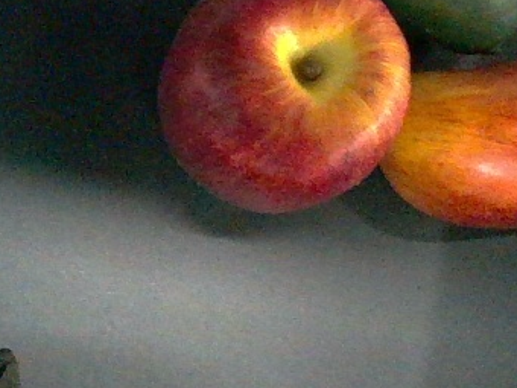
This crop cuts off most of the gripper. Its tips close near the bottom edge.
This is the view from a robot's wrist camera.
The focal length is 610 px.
How should the jaws travel relative to themselves to get to the apple seen at 283,95? right: 1.1 cm / up: 1.9 cm / forward: 9.4 cm
